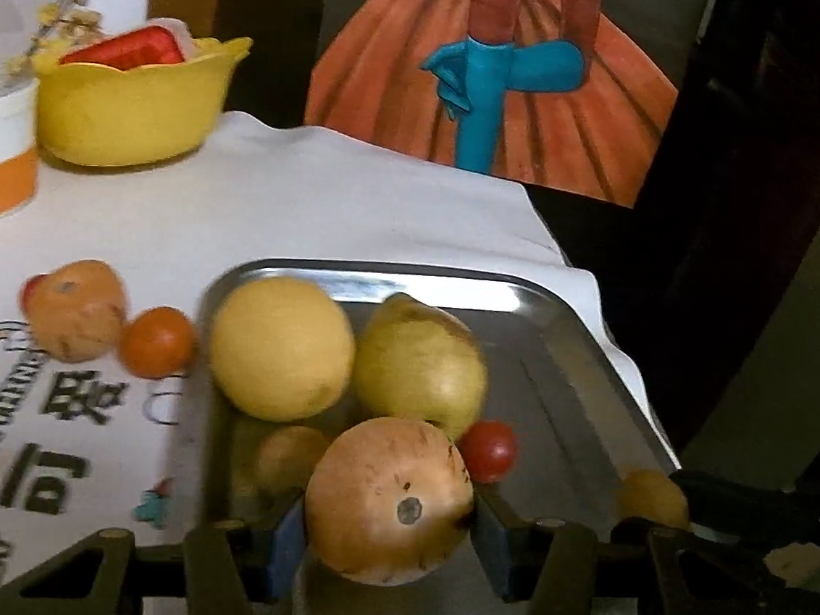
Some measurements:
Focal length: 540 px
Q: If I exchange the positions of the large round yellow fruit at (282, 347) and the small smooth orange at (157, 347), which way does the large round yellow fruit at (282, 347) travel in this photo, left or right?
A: left
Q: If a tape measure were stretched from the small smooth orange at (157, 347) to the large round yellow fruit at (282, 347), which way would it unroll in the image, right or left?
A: right
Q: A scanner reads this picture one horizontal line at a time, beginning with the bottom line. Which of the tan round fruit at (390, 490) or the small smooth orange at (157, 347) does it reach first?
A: the tan round fruit
